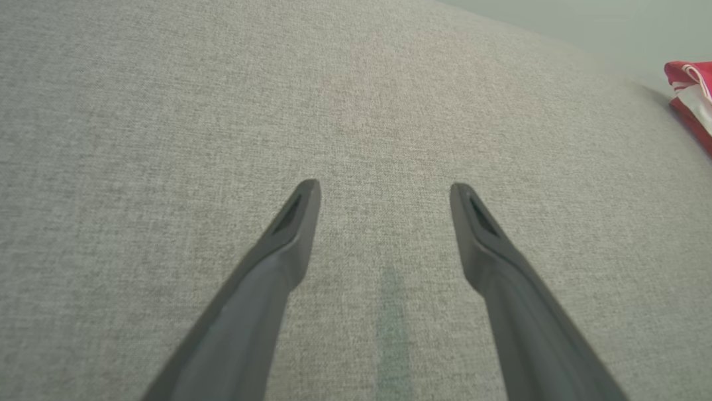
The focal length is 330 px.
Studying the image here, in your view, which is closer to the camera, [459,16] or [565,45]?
[459,16]

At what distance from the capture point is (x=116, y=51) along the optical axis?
0.154m

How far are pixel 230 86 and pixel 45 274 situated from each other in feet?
0.347

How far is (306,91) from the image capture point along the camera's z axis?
0.572 feet

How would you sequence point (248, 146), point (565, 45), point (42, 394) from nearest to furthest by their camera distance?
point (42, 394) < point (248, 146) < point (565, 45)

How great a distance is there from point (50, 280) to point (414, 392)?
12.7 centimetres

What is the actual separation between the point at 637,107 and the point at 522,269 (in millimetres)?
367

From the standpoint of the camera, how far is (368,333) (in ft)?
0.407

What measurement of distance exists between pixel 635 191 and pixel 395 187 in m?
0.187

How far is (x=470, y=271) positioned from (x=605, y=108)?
0.296 metres

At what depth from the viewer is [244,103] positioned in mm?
158

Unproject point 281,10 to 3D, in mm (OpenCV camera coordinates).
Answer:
(-51, -131, 212)

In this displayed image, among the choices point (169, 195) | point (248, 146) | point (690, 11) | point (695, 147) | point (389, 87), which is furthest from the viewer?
point (690, 11)

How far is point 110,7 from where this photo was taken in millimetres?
169

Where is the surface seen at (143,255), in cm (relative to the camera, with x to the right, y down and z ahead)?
(-7.3, 1.9, 11.5)

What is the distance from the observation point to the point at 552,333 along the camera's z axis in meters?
0.059

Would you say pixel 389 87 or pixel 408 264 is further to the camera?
pixel 389 87

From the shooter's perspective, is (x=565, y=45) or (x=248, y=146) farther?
(x=565, y=45)

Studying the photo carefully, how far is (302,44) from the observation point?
0.642ft

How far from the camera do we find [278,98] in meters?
0.166

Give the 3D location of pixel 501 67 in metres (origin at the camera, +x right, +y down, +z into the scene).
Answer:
(0.122, -0.111, 0.256)

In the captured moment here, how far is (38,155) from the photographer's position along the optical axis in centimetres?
12.0

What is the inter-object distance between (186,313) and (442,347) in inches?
3.70
